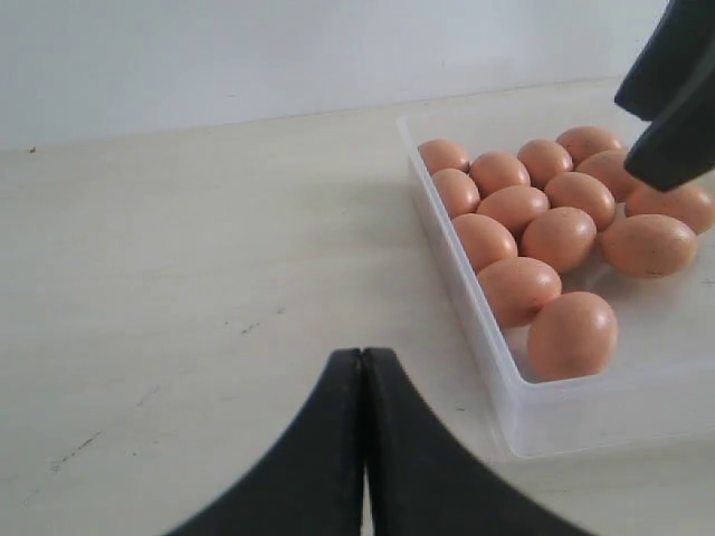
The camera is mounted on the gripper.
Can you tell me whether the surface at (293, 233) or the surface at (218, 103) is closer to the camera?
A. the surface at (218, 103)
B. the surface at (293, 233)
B
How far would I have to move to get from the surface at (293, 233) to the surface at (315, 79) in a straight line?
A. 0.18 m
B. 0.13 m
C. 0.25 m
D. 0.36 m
C
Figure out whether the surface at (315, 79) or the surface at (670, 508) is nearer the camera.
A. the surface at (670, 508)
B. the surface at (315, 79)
A
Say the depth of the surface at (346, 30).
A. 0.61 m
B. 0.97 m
A
